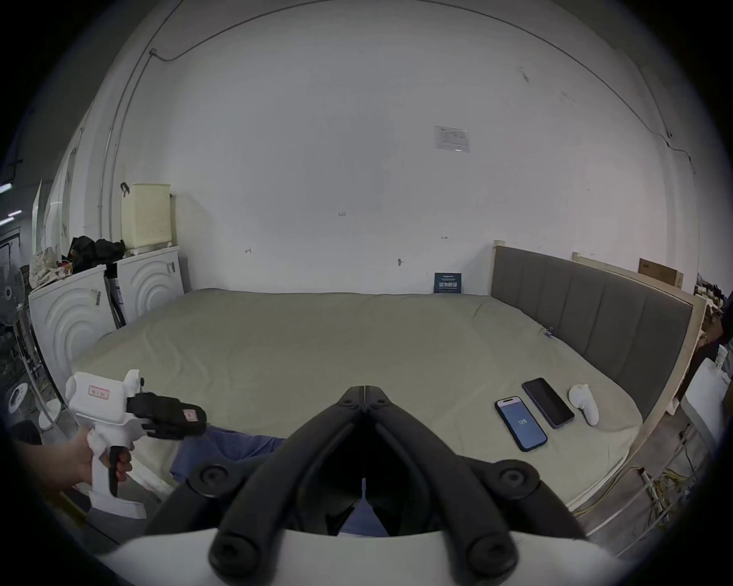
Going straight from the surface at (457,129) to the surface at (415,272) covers 97.6 cm.
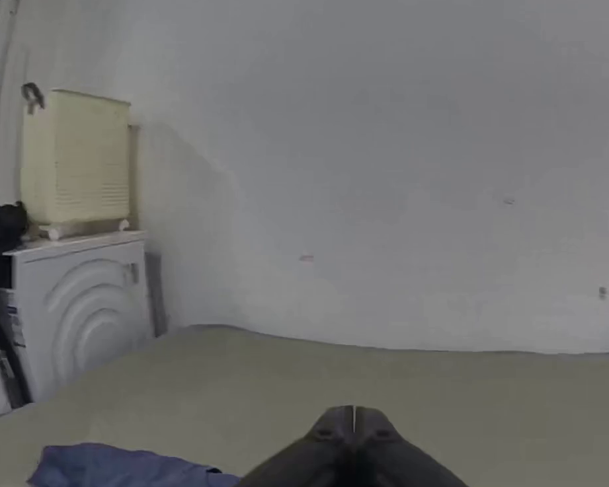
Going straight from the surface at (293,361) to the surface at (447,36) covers 110.1 cm.
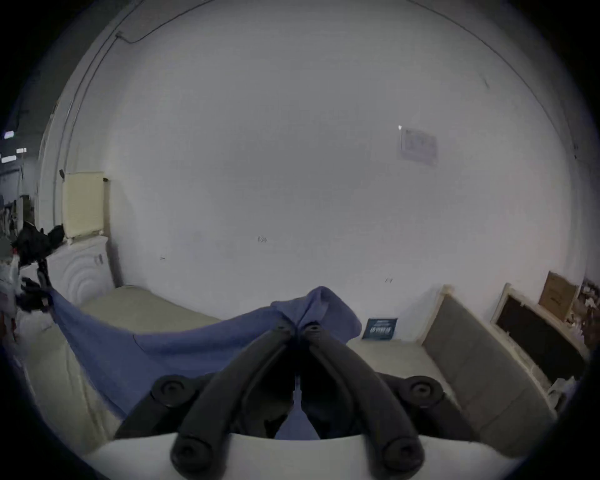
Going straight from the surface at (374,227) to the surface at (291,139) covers 51.8 cm.
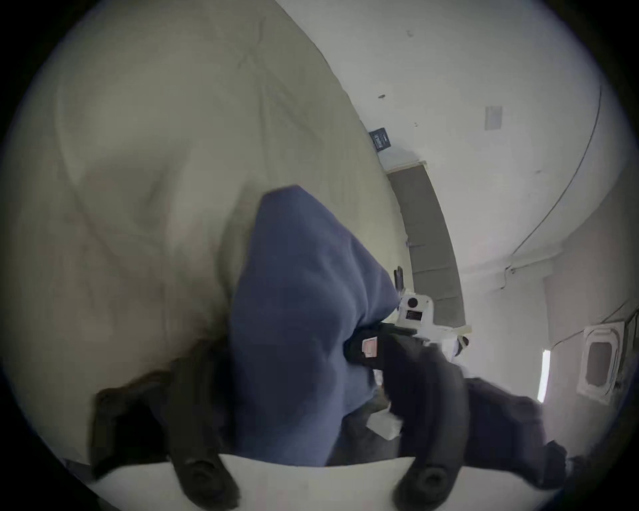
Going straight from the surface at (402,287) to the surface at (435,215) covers 58.7 cm.
